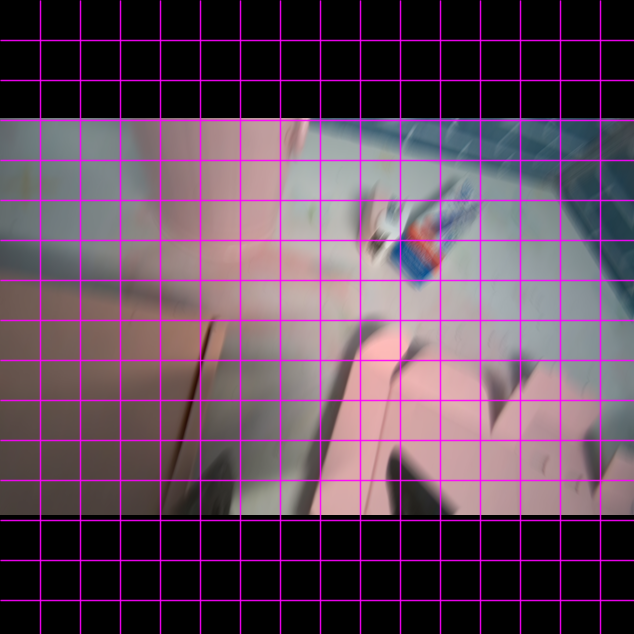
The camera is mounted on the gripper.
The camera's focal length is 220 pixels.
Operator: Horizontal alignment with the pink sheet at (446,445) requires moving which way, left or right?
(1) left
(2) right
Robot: 2
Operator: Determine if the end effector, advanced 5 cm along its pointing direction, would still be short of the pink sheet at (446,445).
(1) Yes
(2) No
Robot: 1
